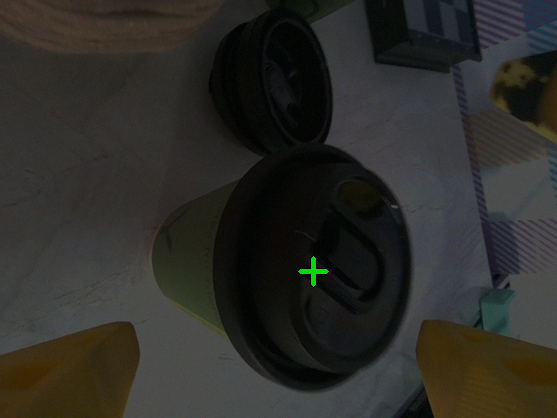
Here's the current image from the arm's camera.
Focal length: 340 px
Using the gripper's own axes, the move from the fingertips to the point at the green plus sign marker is 0.4 inches to the right, 0.4 inches up and 0.6 inches forward.
